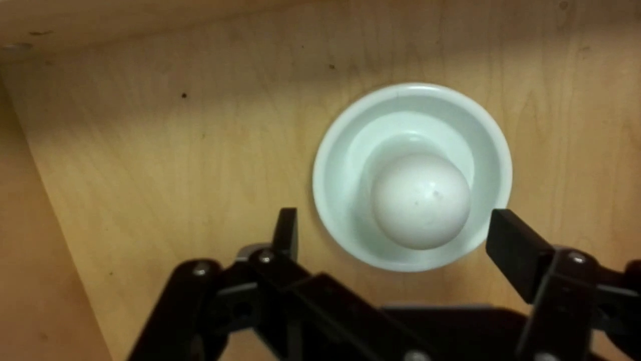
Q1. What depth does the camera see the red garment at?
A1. Red garment not found

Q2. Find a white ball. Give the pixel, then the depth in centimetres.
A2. [420, 200], 14.9 centimeters

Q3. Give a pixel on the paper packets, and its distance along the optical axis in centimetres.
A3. No paper packets in this image

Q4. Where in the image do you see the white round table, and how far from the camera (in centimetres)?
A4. White round table not visible

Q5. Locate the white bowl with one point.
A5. [416, 121]

